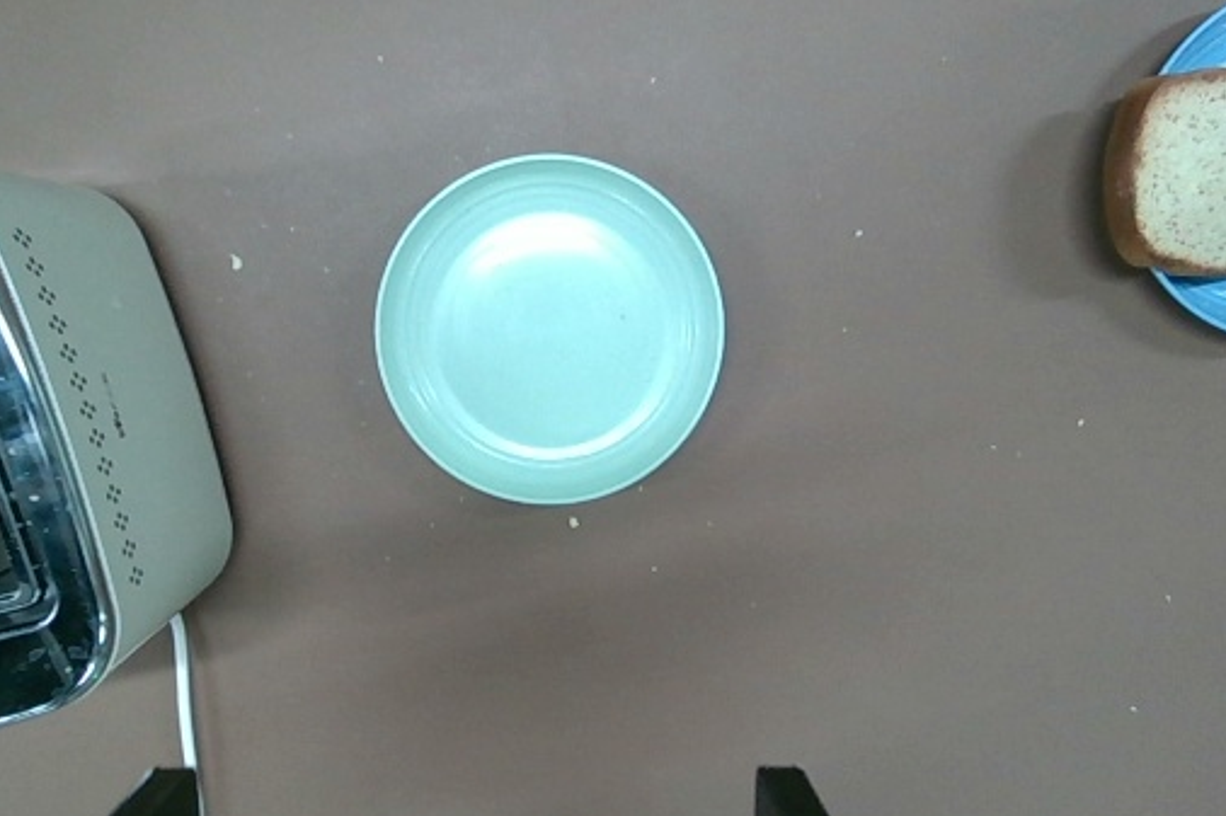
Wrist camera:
Q: The mint-green plate seen at <551, 325>: how wide?
A: Best guess: 19.7cm.
Q: Farther one, the toaster seen at <124, 398> or the mint-green plate seen at <551, 325>?
A: The mint-green plate is further.
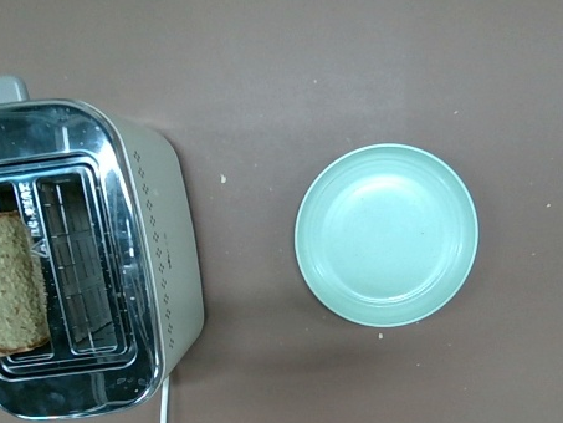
Q: The mint plate seen at <385, 233>: how wide?
A: Best guess: 19.8cm.
Q: Farther one, the toaster seen at <155, 264> or the mint plate seen at <385, 233>?
A: The mint plate is further.
